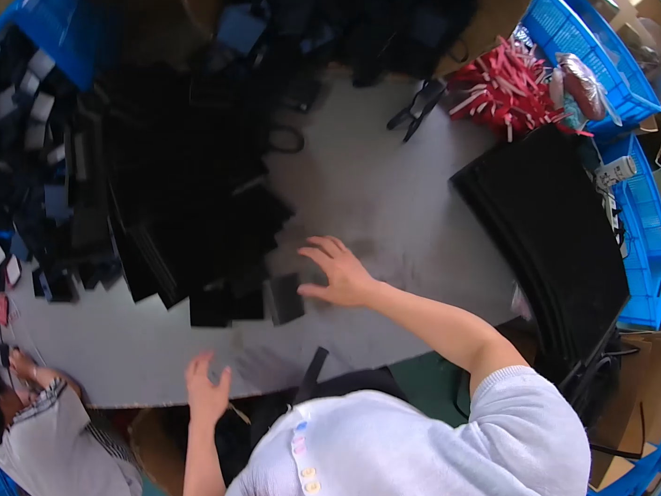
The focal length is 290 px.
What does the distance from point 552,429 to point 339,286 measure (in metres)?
0.361

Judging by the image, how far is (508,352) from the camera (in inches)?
12.76

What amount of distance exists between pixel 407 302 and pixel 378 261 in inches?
7.93

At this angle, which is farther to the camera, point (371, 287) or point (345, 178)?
point (345, 178)

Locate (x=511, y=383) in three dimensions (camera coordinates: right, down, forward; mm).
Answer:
(182, 129, 223)

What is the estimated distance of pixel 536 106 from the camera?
1.858ft

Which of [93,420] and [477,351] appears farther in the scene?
[93,420]

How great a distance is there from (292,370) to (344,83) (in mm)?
697

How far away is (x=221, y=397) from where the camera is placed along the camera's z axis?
39.5cm

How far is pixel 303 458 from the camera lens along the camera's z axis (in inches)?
8.90

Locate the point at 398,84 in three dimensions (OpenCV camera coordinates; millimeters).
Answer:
(182, -433, 664)

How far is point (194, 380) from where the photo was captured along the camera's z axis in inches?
15.85

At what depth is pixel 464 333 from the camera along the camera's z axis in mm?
355

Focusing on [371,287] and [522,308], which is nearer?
[371,287]

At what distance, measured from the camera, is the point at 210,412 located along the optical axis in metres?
0.371

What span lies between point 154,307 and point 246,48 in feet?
2.028

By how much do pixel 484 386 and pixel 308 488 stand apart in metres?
0.205

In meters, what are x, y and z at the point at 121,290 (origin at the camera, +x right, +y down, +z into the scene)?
(-0.507, 0.096, 0.566)

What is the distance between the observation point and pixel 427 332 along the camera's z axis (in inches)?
15.22

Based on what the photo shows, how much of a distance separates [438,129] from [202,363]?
0.749m

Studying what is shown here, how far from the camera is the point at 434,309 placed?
40.3cm
